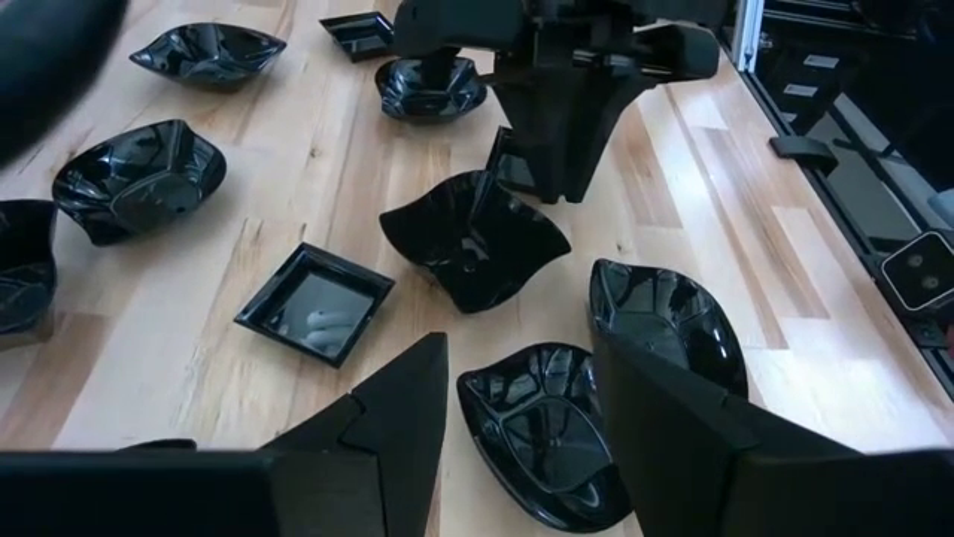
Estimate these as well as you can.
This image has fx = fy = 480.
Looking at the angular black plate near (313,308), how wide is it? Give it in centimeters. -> 6.2
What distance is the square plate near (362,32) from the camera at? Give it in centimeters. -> 44.7
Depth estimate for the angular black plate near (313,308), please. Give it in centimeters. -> 27.0
